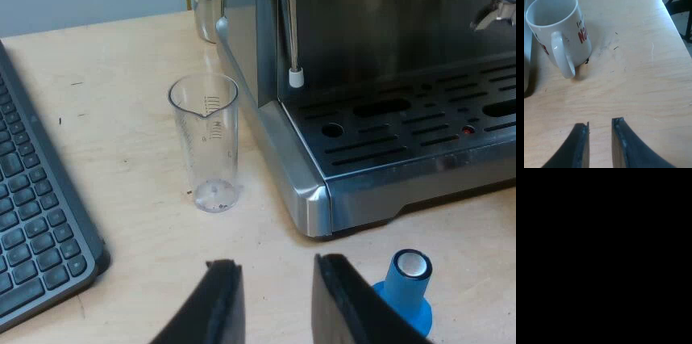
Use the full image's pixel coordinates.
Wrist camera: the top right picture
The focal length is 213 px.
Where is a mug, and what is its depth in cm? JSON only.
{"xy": [556, 31], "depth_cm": 30.1}
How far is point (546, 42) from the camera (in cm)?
32.1
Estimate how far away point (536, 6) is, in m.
0.336
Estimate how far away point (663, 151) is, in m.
0.263
